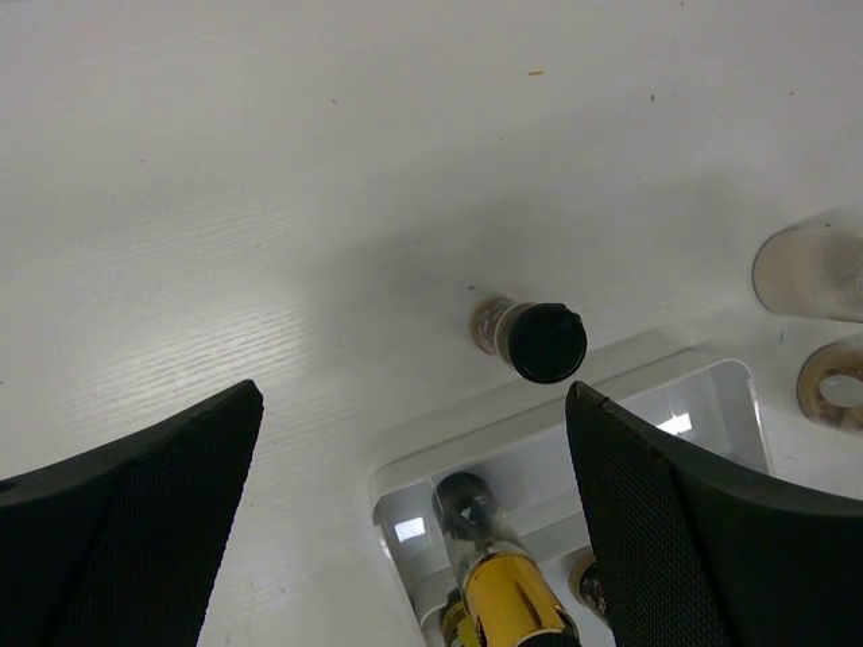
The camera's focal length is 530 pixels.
Relative to the hand, does the white divided tray at pixel (696, 394) fall on the left or right?
Right.
Along the viewing direction, how far away is the white divided tray at pixel (696, 394) (m)? A rough figure will do.
~0.39 m.
